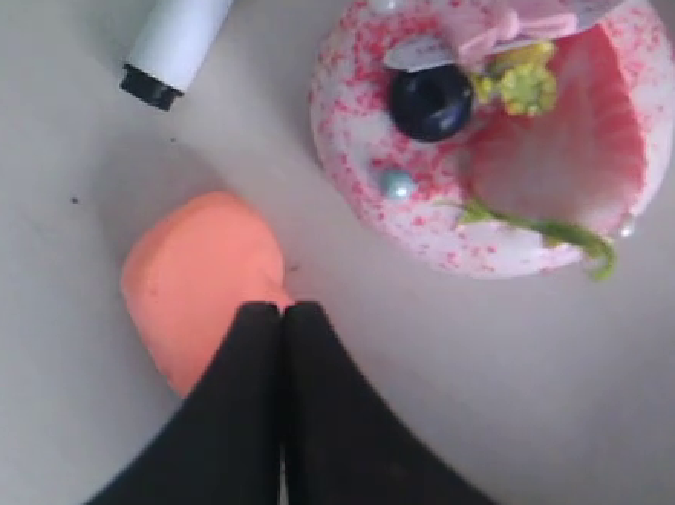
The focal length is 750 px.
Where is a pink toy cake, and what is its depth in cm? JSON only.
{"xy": [496, 86], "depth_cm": 12.5}
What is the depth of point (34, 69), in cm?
18.3
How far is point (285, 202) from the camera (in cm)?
17.7
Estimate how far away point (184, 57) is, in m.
0.17
